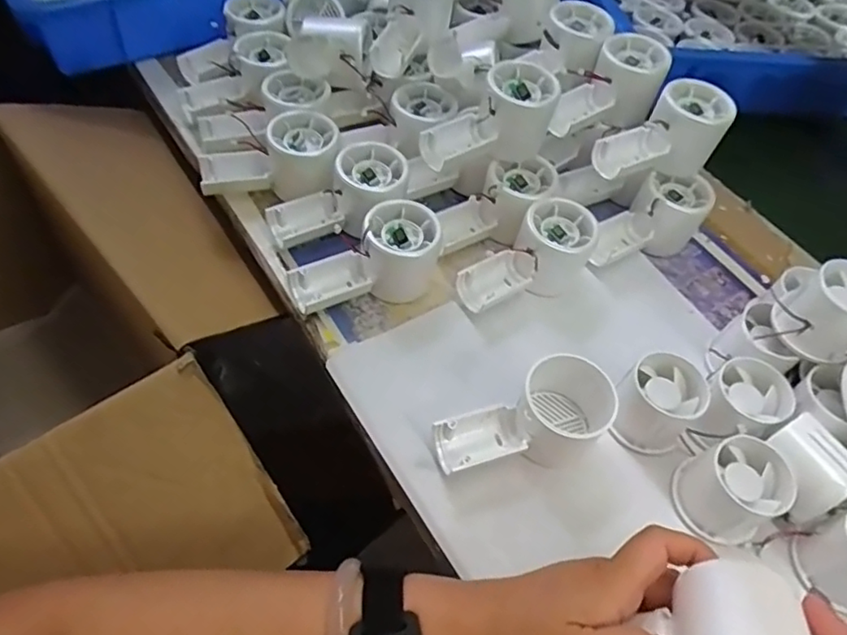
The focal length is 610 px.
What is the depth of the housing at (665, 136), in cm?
49.4
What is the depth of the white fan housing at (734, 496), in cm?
39.0
